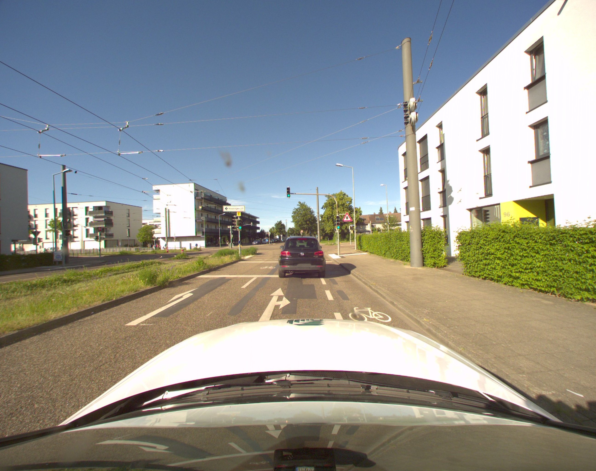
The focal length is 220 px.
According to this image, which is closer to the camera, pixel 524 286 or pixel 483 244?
pixel 524 286

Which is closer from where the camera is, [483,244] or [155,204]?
[483,244]

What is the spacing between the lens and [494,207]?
1208cm

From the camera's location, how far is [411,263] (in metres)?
9.73

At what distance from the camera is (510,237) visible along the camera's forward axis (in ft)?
18.4

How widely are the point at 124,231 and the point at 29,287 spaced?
228 ft

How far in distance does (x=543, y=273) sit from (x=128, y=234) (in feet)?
272

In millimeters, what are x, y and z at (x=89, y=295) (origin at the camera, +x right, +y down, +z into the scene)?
(-5858, 1653, 6135)

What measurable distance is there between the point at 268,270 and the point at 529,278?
8951mm

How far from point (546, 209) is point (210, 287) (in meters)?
13.5

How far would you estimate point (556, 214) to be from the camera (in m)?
7.67

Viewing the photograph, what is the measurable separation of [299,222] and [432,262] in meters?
57.8

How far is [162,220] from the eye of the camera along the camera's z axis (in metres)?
56.4

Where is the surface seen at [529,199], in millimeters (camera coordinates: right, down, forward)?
(9426, -1425, 9253)

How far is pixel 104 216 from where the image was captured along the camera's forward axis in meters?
58.3

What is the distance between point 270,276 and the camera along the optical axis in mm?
9104

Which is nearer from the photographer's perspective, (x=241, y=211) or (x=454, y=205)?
(x=454, y=205)

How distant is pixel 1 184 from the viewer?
63.8ft

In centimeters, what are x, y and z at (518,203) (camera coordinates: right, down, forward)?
(902, -127, 929)

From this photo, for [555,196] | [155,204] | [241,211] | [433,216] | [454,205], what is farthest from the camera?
[155,204]

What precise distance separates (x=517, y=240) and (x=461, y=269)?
2620mm

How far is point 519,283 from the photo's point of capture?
5621mm

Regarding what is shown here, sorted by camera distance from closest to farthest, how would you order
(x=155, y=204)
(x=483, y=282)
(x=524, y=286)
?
1. (x=524, y=286)
2. (x=483, y=282)
3. (x=155, y=204)
